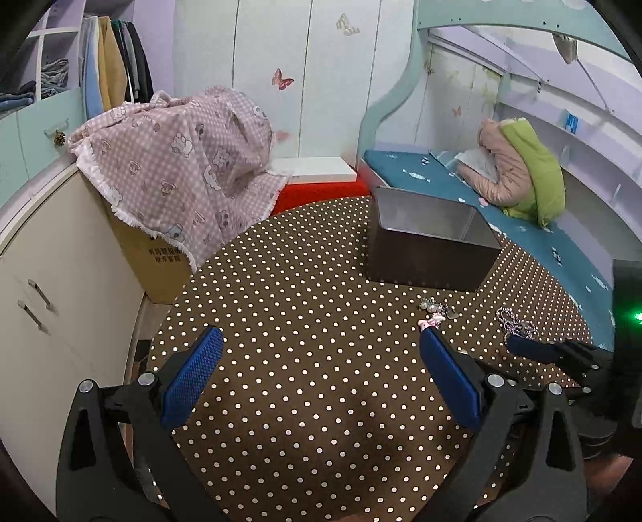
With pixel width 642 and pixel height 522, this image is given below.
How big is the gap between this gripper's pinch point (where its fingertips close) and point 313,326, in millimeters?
88

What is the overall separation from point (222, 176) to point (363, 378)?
2.882ft

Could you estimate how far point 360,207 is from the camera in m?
0.375

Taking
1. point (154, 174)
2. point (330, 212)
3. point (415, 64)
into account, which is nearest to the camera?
point (330, 212)

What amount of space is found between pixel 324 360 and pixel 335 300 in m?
0.066

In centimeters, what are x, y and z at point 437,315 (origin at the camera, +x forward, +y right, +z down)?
(21.9, 11.4, 5.5)

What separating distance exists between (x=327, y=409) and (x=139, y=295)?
1140 millimetres

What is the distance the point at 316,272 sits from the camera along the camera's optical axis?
0.869ft

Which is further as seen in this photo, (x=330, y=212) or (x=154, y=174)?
(x=154, y=174)

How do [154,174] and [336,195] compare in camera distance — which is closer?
[154,174]

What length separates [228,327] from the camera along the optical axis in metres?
0.204

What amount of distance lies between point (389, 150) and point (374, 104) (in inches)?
13.37

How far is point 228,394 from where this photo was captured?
0.520 ft

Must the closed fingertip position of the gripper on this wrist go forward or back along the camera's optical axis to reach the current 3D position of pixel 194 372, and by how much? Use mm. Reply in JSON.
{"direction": "back", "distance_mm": 51}

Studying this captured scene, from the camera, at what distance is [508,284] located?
0.875ft

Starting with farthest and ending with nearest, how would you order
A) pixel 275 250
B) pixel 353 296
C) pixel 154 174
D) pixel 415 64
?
pixel 415 64 → pixel 154 174 → pixel 275 250 → pixel 353 296

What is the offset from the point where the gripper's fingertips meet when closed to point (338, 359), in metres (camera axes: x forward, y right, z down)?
(0.060, 0.015, 0.048)

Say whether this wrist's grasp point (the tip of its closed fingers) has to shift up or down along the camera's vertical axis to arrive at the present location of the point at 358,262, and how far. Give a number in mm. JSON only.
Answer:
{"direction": "up", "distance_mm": 31}

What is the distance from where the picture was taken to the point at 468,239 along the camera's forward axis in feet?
0.935

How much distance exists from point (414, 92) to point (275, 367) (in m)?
1.688

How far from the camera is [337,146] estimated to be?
143.9 cm

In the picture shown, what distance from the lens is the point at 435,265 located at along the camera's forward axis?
9.27 inches

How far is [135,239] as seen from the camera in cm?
76.0

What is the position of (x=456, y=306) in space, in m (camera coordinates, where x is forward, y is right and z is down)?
(0.238, 0.148, 0.052)

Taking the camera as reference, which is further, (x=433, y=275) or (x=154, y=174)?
(x=154, y=174)

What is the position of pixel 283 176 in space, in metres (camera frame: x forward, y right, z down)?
(1.199, -0.191, -0.420)

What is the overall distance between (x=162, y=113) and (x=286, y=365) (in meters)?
0.742
